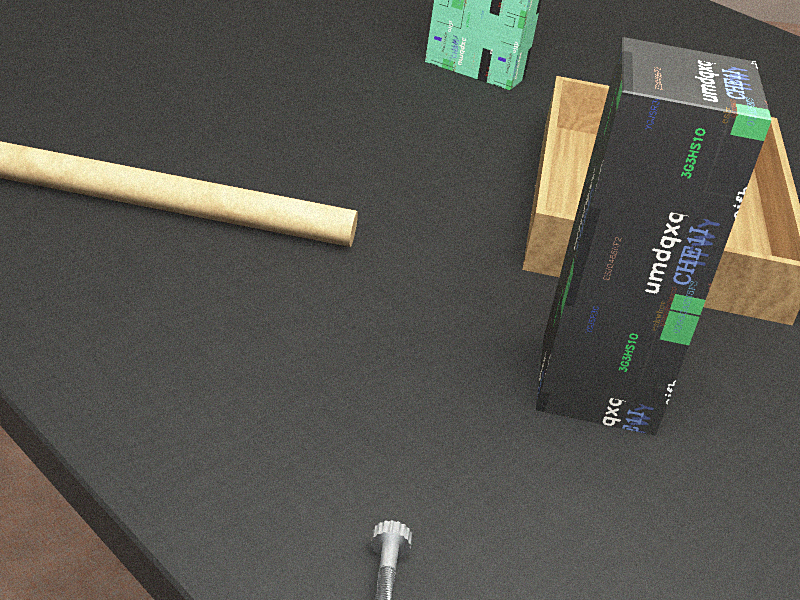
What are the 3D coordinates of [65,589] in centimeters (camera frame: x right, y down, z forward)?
(-47.6, 41.2, 149.4)

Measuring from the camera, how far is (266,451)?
55.1 centimetres

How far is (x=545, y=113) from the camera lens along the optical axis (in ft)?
3.049

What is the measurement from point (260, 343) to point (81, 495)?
0.470 ft

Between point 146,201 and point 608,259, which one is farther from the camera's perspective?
point 146,201

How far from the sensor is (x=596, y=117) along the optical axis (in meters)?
0.891

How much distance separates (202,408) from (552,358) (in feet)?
0.636

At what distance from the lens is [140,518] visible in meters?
0.504

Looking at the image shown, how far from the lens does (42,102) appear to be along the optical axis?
2.721 ft

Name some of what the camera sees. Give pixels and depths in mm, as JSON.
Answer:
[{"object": "bolt", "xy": [390, 550], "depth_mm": 490}]

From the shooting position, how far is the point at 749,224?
0.807m

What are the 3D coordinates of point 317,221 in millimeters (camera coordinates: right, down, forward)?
(-55, -52, 701)

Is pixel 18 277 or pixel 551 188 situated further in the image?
pixel 551 188

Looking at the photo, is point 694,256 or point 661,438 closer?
point 694,256

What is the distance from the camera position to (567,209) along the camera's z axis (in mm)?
790

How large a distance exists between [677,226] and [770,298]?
0.212m

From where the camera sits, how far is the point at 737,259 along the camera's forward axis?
687 mm

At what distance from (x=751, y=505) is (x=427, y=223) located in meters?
0.304
